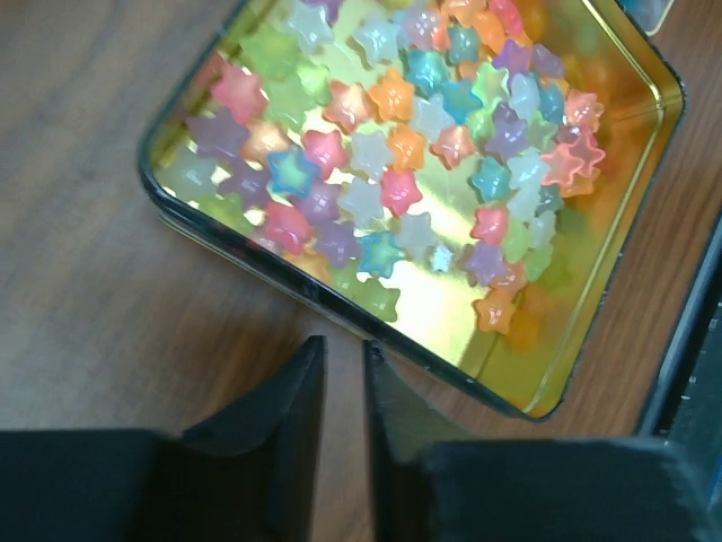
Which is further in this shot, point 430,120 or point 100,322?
point 430,120

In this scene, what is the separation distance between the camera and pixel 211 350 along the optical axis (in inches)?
6.69

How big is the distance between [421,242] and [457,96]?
6.8cm

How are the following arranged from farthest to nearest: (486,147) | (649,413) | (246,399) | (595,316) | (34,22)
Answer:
(649,413) → (486,147) → (595,316) → (34,22) → (246,399)

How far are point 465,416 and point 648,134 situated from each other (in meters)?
0.163

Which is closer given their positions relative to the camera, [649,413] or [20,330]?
[20,330]

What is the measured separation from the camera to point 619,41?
19.9 centimetres

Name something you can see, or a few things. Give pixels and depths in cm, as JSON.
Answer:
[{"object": "square gold tin", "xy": [615, 203], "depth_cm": 20.4}]

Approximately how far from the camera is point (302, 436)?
0.086 meters

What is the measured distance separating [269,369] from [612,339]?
0.206 metres

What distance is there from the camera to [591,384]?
0.848ft

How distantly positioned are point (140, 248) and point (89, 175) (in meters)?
0.030

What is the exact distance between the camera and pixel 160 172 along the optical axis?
14.9cm

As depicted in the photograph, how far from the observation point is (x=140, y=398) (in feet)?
0.526

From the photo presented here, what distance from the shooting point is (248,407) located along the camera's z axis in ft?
0.285

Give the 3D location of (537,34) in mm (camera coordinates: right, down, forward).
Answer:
(82, -116, 210)

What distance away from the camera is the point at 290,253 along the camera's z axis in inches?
6.75

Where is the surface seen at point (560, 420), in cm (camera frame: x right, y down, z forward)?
(10.9, 8.3, 24.8)
